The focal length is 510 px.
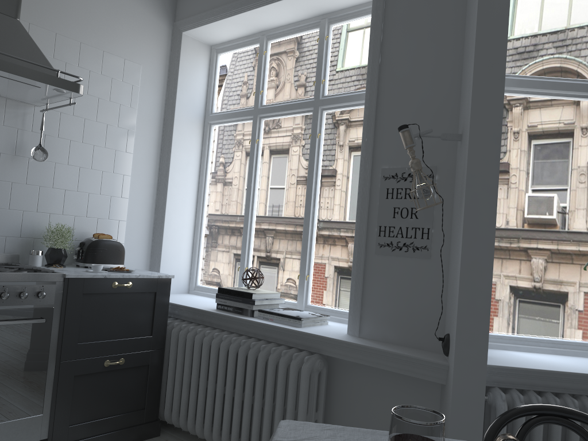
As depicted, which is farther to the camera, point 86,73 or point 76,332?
point 86,73

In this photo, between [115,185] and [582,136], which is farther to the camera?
[115,185]

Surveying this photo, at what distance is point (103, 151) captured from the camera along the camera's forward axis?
3.58m

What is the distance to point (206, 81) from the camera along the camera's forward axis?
4.16 m

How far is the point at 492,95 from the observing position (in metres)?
2.14

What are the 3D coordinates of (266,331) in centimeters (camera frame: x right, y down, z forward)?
(-16, 64, 294)

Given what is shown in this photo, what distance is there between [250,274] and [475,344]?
77.3 inches

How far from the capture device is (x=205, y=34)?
3.97 m

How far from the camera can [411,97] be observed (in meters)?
2.64

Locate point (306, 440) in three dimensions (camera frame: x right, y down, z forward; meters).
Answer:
(0.03, 0.51, 1.19)

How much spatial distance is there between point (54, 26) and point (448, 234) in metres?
2.78

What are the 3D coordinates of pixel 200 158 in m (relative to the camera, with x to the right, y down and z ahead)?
(-0.76, -0.51, 4.14)

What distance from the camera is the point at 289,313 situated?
9.90ft

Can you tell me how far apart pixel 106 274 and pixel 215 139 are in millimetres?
1573

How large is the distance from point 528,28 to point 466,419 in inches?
81.7

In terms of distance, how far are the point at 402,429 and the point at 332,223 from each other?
2588 millimetres

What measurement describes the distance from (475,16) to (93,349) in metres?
2.62

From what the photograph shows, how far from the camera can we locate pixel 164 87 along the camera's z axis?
3.96 m

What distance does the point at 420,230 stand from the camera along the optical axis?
254cm

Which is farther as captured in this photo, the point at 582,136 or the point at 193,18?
the point at 193,18

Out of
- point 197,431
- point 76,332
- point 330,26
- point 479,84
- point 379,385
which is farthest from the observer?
point 330,26

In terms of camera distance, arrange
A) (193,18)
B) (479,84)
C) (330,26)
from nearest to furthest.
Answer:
(479,84), (330,26), (193,18)

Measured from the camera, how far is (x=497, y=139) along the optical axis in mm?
2124
